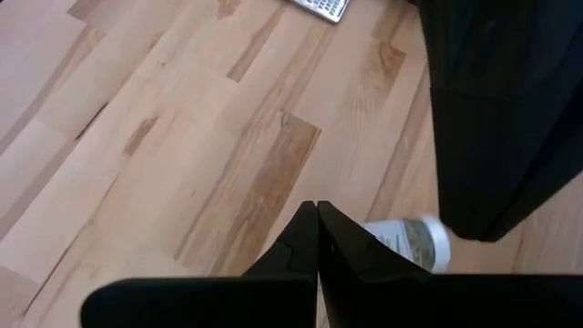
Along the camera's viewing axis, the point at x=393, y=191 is 27.3 cm out.
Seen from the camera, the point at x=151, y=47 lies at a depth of 28.0 cm.
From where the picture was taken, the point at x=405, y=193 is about 27.4 cm away.
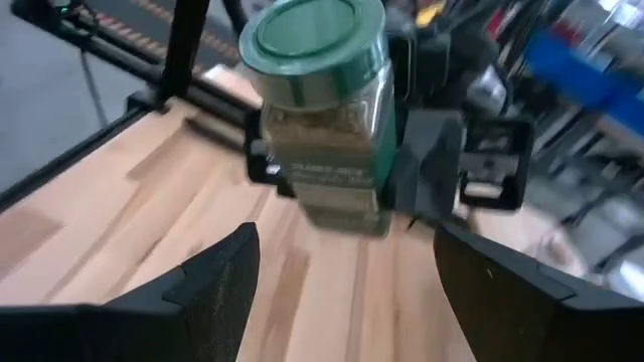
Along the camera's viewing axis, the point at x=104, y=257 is 33.5 cm out.
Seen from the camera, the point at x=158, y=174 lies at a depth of 44.1 cm.
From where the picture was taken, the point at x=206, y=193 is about 45.5 cm away.
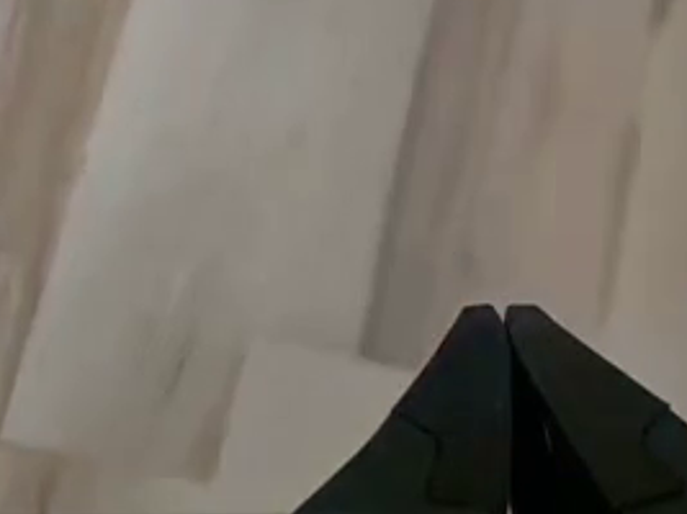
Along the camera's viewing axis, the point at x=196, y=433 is 18.5 cm out.
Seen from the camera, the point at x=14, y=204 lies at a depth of 18.7 cm.
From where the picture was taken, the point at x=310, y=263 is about 19.2 cm away.
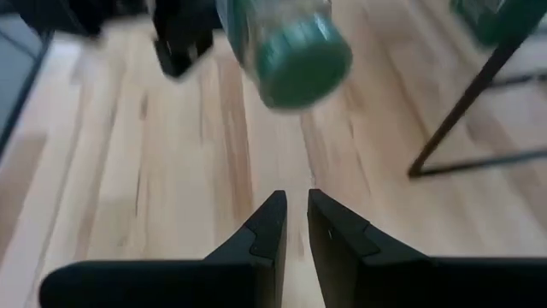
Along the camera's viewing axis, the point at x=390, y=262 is 5.6 cm out.
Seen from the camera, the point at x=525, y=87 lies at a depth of 36.0 cm.
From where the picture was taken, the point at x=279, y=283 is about 7.0 cm away.
